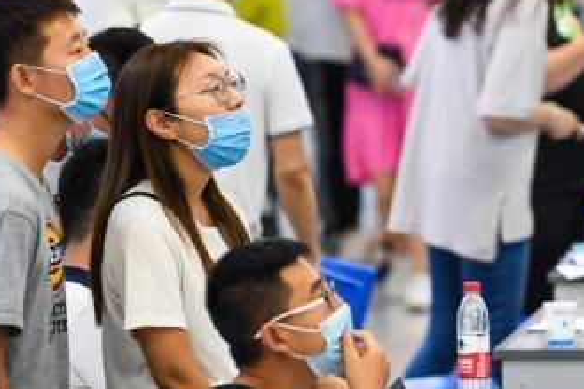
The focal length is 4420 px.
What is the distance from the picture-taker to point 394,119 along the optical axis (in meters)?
17.7

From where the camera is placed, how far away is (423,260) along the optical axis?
17497 millimetres

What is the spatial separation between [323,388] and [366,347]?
0.13 metres

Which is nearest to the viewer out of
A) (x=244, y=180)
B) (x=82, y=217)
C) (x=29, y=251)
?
(x=29, y=251)

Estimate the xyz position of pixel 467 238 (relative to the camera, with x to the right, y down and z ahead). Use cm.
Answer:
(51, 13, 1278)

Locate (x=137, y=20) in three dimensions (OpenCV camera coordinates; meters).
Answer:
(-0.45, -0.51, 12.89)

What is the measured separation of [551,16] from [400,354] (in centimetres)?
293

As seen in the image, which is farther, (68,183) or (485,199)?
(485,199)

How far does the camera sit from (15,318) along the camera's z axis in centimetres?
741

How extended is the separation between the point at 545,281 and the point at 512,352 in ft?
10.8

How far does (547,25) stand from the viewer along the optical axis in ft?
42.1

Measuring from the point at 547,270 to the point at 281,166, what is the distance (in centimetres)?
252

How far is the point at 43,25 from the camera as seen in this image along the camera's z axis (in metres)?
8.09

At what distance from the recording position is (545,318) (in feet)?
36.2

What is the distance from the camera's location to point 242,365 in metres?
7.40

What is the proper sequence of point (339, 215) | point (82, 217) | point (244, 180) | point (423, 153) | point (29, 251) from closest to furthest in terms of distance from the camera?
point (29, 251) → point (82, 217) → point (244, 180) → point (423, 153) → point (339, 215)

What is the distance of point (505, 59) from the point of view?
12459mm

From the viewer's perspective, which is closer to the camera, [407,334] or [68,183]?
[68,183]

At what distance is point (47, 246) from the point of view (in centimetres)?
765

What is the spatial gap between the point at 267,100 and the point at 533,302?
2790 millimetres

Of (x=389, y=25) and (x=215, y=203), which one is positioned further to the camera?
(x=389, y=25)

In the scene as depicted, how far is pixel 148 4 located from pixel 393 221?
3.34 feet

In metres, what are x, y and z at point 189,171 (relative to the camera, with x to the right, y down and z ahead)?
(-0.20, -0.04, 8.52)
